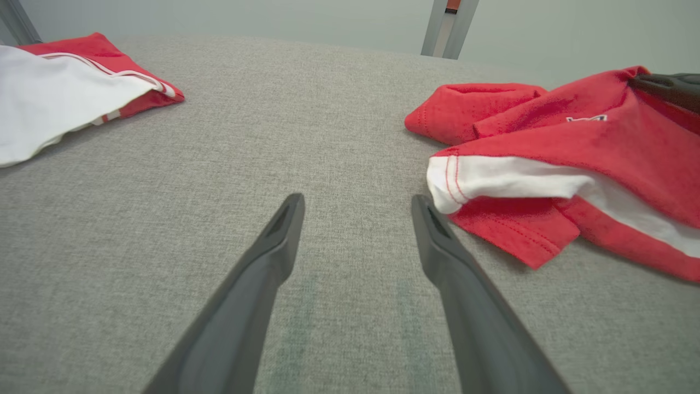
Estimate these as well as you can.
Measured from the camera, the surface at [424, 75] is 30.8 cm away.
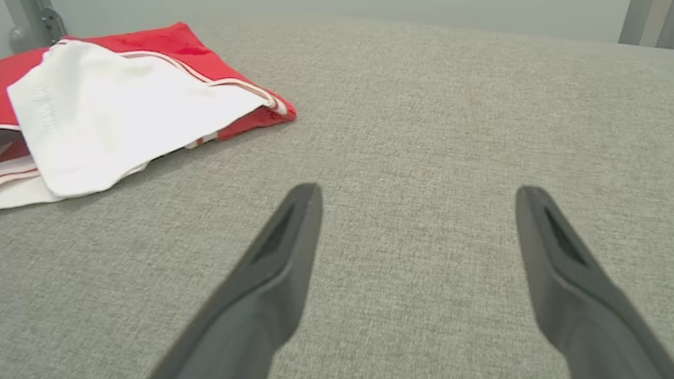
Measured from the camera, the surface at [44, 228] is 25.9 cm away.
